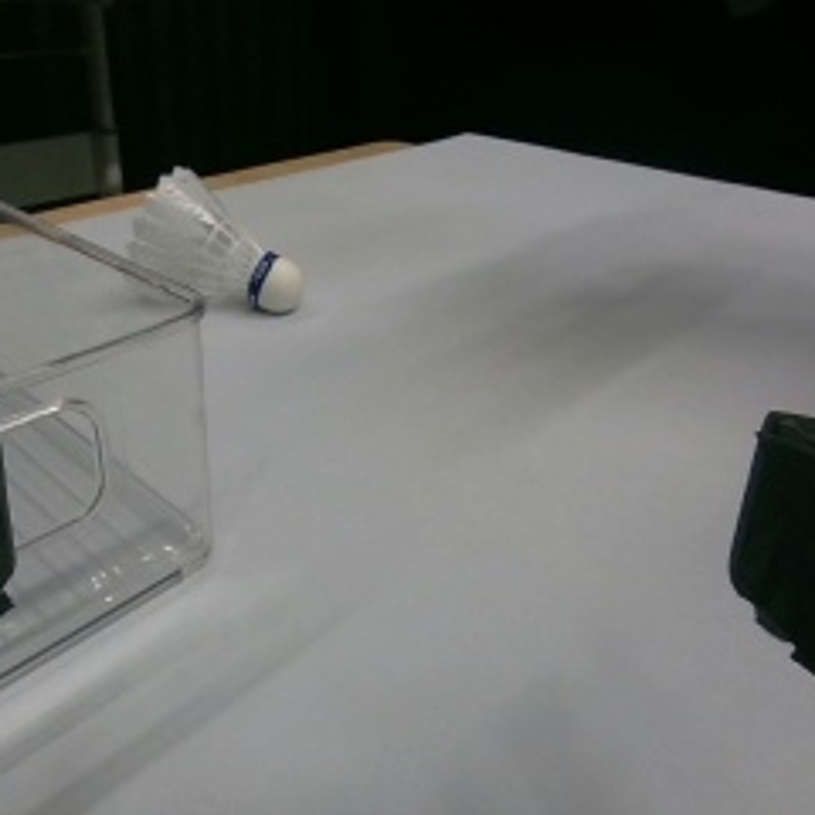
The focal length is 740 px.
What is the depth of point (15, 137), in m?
1.431
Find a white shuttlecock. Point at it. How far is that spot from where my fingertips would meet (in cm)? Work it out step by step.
Where the fingertips would meet: at (365, 457), depth ≈ 11.4 cm
White shuttlecock: at (188, 246), depth ≈ 34.6 cm
Forward = object depth − fingertip depth = 34.6 − 11.4 = 23.2 cm
Right of the fingertips ≈ -6.3 cm
Down from the fingertips ≈ -8.4 cm
Distance = √(forward² + right² + down²) = √(23.2² + (-6.3)² + (-8.4)²) = 25.5 cm
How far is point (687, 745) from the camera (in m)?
0.165
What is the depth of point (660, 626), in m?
0.195
